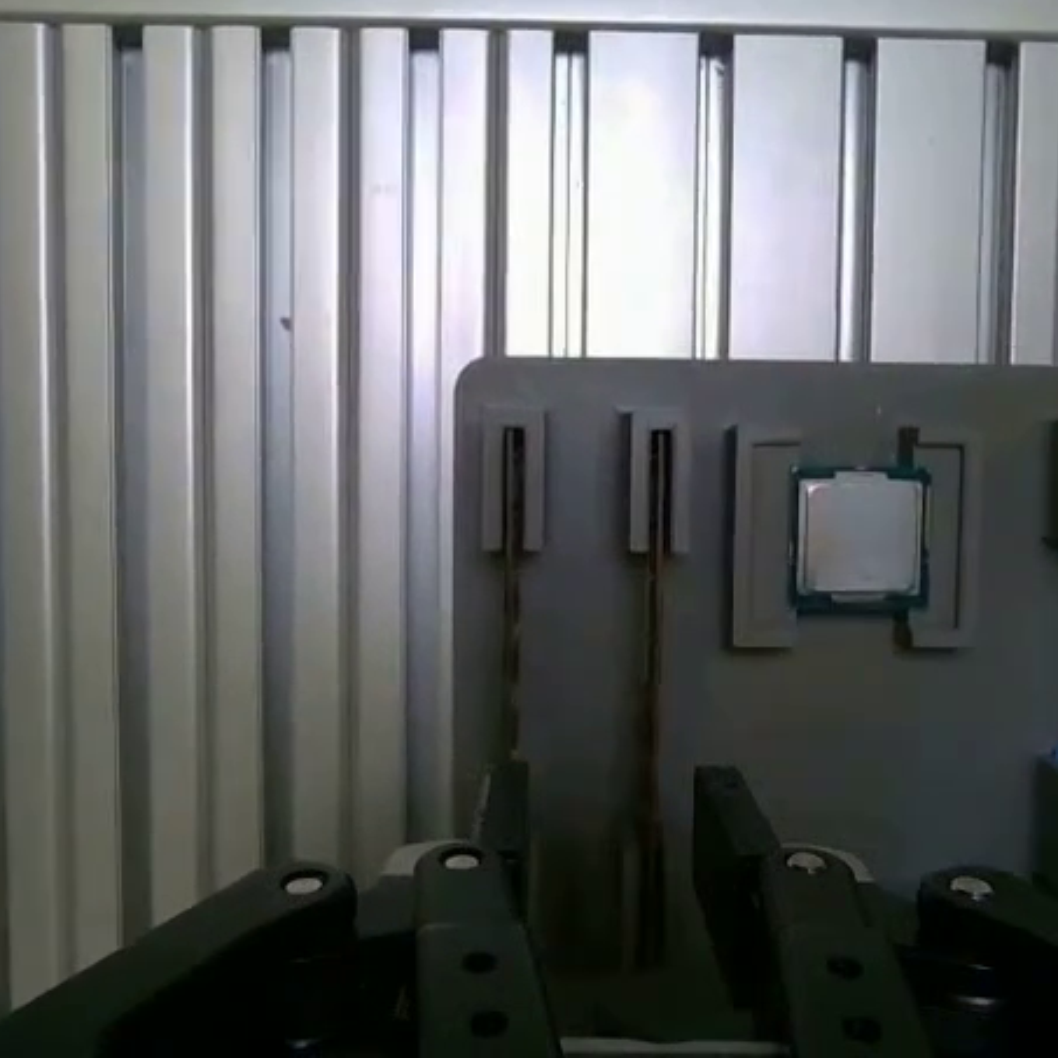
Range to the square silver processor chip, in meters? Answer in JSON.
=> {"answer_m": 0.235}
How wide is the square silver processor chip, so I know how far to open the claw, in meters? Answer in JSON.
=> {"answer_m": 0.033}
